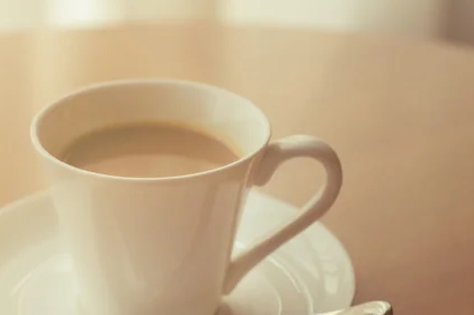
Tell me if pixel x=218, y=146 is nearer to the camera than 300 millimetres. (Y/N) N.
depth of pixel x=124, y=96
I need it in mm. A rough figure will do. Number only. 508
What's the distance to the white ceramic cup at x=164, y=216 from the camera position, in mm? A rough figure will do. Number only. 445
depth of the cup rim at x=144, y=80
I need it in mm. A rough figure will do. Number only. 510
